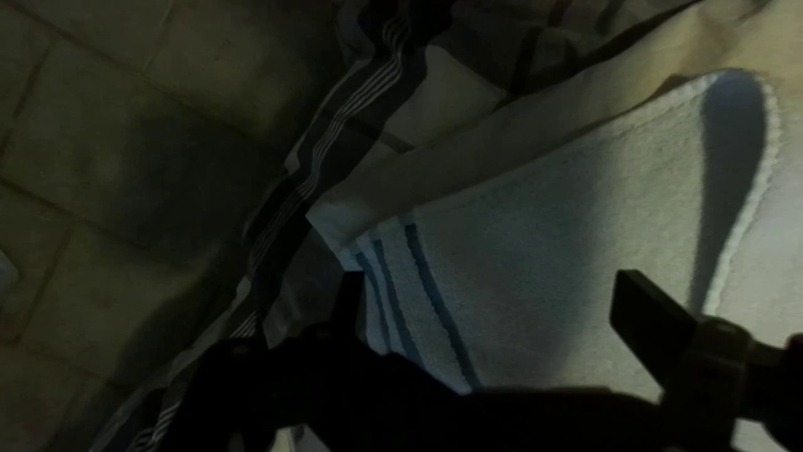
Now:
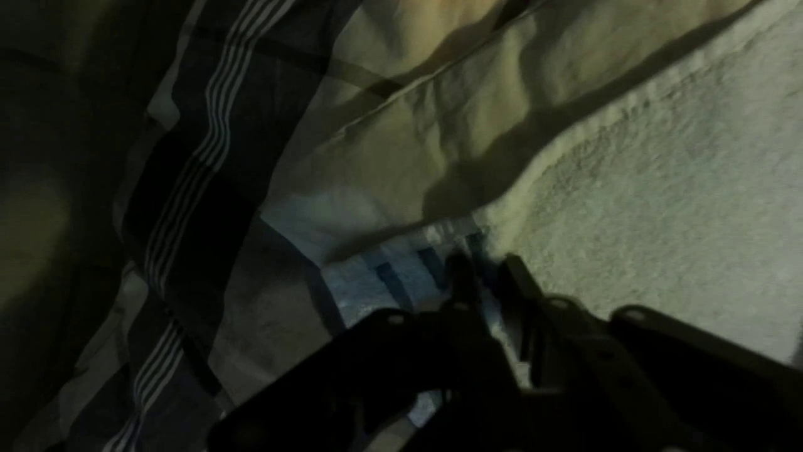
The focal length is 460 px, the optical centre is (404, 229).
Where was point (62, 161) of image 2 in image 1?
[230, 201]
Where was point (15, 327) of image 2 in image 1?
[164, 321]
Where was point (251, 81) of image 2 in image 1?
[338, 143]
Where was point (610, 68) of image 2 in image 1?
[531, 146]
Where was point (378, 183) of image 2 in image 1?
[373, 201]
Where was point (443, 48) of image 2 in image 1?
[448, 130]
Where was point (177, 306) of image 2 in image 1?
[257, 285]
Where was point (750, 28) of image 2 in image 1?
[619, 128]
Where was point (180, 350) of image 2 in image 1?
[254, 326]
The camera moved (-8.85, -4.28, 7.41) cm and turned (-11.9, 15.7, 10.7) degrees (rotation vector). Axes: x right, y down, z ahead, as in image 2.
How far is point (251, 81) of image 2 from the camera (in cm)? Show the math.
In image 1: (338, 143)
Lens distortion: small
With the camera's turn undone = (338, 143) rotated by (11.9, -15.7, -10.7) degrees = (164, 55)
Shift in x = 164 - 251 = -87 px
Pixels from centre = 164 - 404 = -240 px
Depth = (focal length * move right - pixels from centre * move ahead) / shift = (460 * (-8.85) - (-240) * 7.41) / (-87) = (-4071 - (-1778.4)) / (-87) = -2292.6 / (-87) = 26.4 cm
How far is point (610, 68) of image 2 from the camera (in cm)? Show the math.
In image 1: (531, 146)
Lens distortion: small
With the camera's turn undone = (531, 146) rotated by (11.9, -15.7, -10.7) degrees = (379, 35)
Shift in x = 379 - 610 = -231 px
Pixels from centre = 379 - 404 = -25 px
Depth = (focal length * move right - pixels from centre * move ahead) / shift = (460 * (-8.85) - (-25) * 7.41) / (-231) = (-4071 - (-185.25)) / (-231) = -3885.75 / (-231) = 16.8 cm
